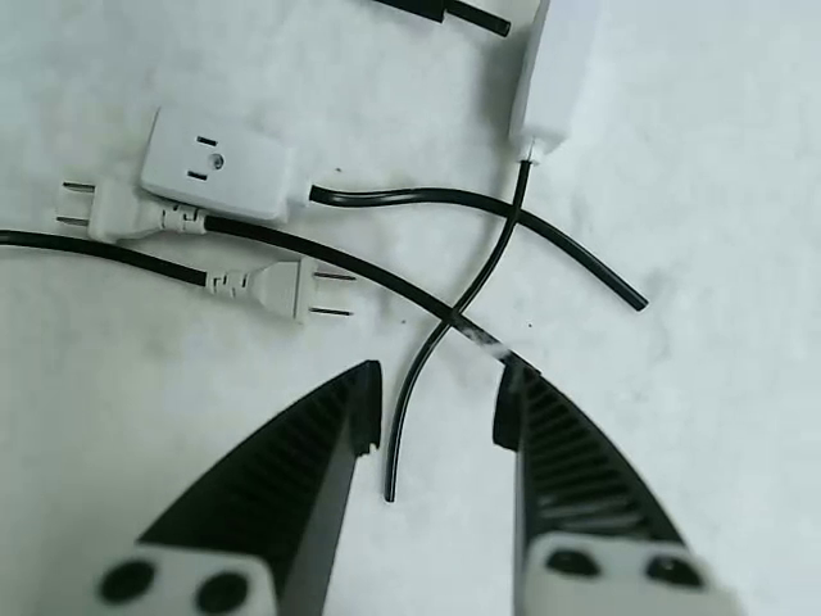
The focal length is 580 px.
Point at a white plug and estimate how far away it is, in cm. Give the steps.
Pixel: (284, 288)
Edge pixels: (277, 262), (285, 318)
Span in the image = sqrt((285 - 277)**2 + (318 - 262)**2) = 57 px
True span ~ 2.0 cm
Depth = focal length * true span / span in the image = 580 * 2.0 / 57 = 20.4 cm
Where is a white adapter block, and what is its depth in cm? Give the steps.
Pixel: (209, 163)
Edge pixels: (149, 144), (289, 186)
Span in the image = sqrt((289 - 149)**2 + (186 - 144)**2) = 146 px
True span ~ 4.8 cm
Depth = focal length * true span / span in the image = 580 * 4.8 / 146 = 19.1 cm
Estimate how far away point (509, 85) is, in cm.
21.3
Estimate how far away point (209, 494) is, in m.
0.092
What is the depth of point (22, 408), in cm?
21.0
